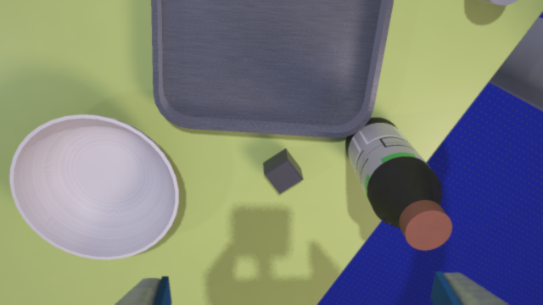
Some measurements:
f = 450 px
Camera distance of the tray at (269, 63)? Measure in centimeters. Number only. 38.0
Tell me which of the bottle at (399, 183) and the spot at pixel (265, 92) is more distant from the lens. spot at pixel (265, 92)
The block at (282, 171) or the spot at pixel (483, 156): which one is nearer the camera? block at (282, 171)
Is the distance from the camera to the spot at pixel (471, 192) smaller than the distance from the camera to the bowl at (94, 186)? no
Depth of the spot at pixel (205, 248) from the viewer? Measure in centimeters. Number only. 45.7
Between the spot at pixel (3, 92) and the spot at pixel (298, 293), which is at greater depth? spot at pixel (298, 293)
